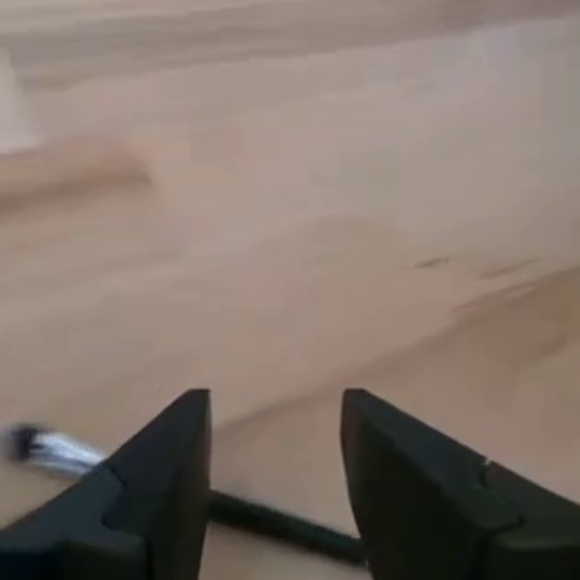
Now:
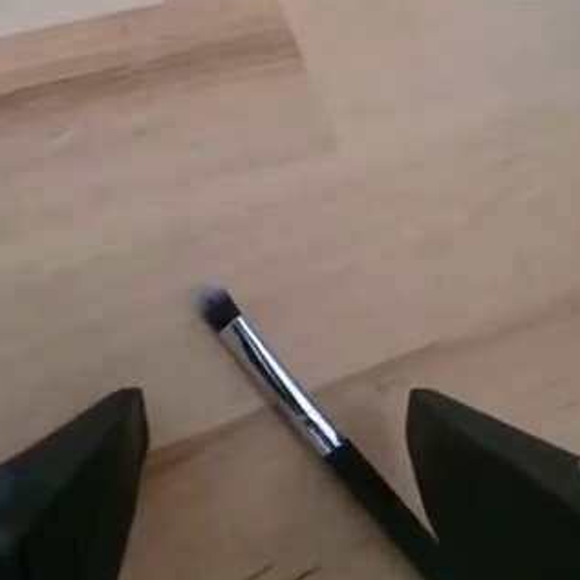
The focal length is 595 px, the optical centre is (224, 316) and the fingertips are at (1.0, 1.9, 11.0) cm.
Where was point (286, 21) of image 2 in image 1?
[141, 158]
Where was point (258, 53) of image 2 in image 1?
[119, 182]
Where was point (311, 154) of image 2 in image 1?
[163, 257]
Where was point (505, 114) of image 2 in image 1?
[318, 223]
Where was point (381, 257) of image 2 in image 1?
[222, 335]
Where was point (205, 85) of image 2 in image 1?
[76, 206]
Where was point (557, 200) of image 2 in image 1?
[364, 285]
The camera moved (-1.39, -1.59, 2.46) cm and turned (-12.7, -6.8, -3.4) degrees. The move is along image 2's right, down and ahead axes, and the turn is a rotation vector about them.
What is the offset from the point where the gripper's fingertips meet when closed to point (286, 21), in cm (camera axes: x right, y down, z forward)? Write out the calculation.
Same point in image 1: (141, 158)
Lens distortion: small
Without the rotation = (141, 158) rotated by (12.7, 6.8, 3.4) degrees = (223, 4)
Parallax in x = 223 − 286 = -63 px
Pixels from centre = 223 − 224 = -1 px
Depth = (focal length × move right − pixels from centre × move ahead) ÷ parallax = (595 × (-1.39) − (-1) × 2.46) ÷ (-63) = (-827.05 − (-2.46)) ÷ (-63) = -824.59 ÷ (-63) = 13.1 cm
Right of the camera = (x − centre x) × depth ÷ focal length = (286 − 224) × 13.1 ÷ 595 = 1.4 cm
Down from the camera = (y − centre y) × depth ÷ focal length = (21 − 316) × 13.1 ÷ 595 = -6.5 cm
From the fingertips = (right, down, depth) − fingertips = (1.4, -6.5, 13.1) − (1.0, 1.9, 11.0) = (0.4, -8.4, 2.1) cm
Between the fingers? no
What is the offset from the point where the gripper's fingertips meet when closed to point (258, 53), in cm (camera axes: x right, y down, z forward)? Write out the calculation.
Same point in image 1: (119, 182)
Lens distortion: small
Without the rotation = (119, 182) rotated by (12.7, 6.8, 3.4) degrees = (198, 32)
Parallax in x = 198 − 258 = -60 px
Pixels from centre = 198 − 224 = -26 px
Depth = (focal length × move right − pixels from centre × move ahead) ÷ parallax = (595 × (-1.39) − (-26) × 2.46) ÷ (-60) = (-827.05 − (-63.96)) ÷ (-60) = -763.09 ÷ (-60) = 12.7 cm
Right of the camera = (x − centre x) × depth ÷ focal length = (258 − 224) × 12.7 ÷ 595 = 0.7 cm
Down from the camera = (y − centre y) × depth ÷ focal length = (53 − 316) × 12.7 ÷ 595 = -5.6 cm
From the fingertips = (right, down, depth) − fingertips = (0.7, -5.6, 12.7) − (1.0, 1.9, 11.0) = (-0.3, -7.5, 1.7) cm
Between the fingers? no
